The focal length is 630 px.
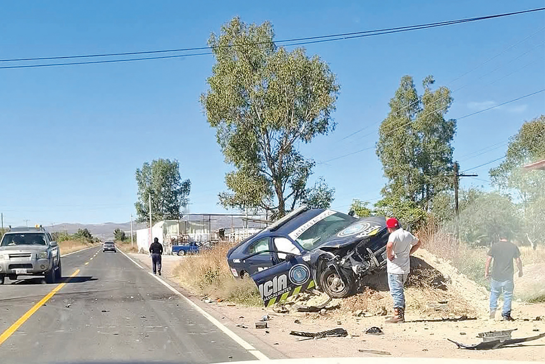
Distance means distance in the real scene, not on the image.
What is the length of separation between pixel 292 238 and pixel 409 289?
3.04 m

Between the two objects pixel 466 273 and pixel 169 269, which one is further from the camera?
pixel 169 269

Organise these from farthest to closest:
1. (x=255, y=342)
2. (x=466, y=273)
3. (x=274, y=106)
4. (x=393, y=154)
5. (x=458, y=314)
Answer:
(x=393, y=154)
(x=274, y=106)
(x=466, y=273)
(x=458, y=314)
(x=255, y=342)

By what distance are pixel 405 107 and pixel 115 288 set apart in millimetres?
29963

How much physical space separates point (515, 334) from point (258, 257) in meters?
7.39

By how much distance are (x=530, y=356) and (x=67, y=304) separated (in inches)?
432

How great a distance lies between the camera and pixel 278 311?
1371 centimetres

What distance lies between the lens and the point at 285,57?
32.6m

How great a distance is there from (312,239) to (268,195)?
724 inches

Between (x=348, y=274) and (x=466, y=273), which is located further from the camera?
(x=466, y=273)

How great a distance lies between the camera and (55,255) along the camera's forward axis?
23078 mm

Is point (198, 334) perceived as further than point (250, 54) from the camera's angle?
No

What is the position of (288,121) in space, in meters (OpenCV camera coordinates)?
(0.81, -3.13, 32.84)

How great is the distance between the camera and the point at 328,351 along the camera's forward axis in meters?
8.78

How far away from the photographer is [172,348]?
923 centimetres

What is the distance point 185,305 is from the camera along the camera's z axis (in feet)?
50.4

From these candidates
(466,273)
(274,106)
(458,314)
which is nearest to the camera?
(458,314)

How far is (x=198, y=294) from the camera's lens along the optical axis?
18.3 metres

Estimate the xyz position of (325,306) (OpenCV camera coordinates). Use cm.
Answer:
(110, 260, 1318)

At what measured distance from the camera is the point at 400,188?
4253cm

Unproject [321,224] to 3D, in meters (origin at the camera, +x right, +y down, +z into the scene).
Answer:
(1.19, 1.03, 15.40)

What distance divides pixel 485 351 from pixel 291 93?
82.0ft

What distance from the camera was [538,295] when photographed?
14.7 meters
